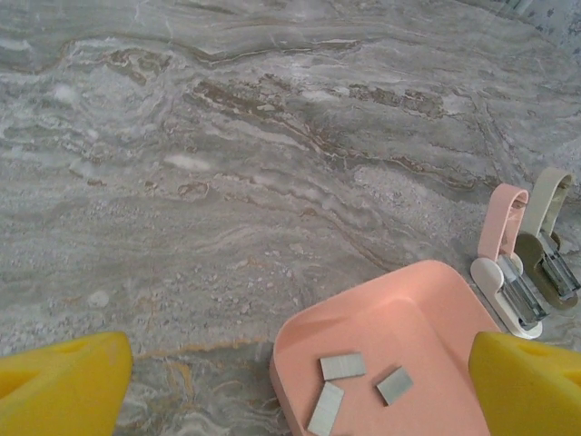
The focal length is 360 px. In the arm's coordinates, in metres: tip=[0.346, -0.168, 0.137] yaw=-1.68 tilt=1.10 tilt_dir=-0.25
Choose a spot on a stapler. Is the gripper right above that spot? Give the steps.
Stapler: at (537, 245)
Spot straight below the gripper: (241, 414)
Offset right in the picture ≈ 0.226 m
Offset up in the picture ≈ 0.124 m
Picture right, in the arm's axes = (cos(yaw), sin(yaw)) = (cos(-1.68), sin(-1.68)) = (-0.109, -0.994)
Picture up, in the arm's axes = (-sin(yaw), cos(yaw)) = (0.994, -0.109)
Move = offset right × picture right + offset up × picture up = 0.226 × (-0.109, -0.994) + 0.124 × (0.994, -0.109) = (0.099, -0.238) m
Target = tip + move = (0.346, -0.168) + (0.099, -0.238) = (0.445, -0.406) m
Length of the move = √(0.099² + (-0.238)²) = 0.258 m
Lined up (within 0.02 m)? 0.258 ≥ 0.02, so no
